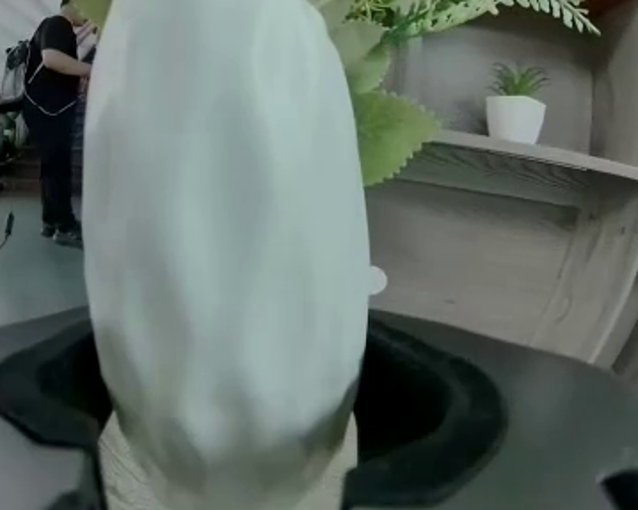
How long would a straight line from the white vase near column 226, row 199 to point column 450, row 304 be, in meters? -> Approximately 0.446 metres.
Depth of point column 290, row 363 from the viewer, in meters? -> Approximately 0.074 metres.
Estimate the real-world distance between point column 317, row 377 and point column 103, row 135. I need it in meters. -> Approximately 0.089 metres.
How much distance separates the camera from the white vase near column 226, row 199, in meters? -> Approximately 0.056 metres.
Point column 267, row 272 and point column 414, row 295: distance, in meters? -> Approximately 0.412 metres.
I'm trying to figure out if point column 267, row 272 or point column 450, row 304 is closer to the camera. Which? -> Point column 267, row 272.
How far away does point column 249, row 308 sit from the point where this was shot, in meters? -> Approximately 0.064 metres.
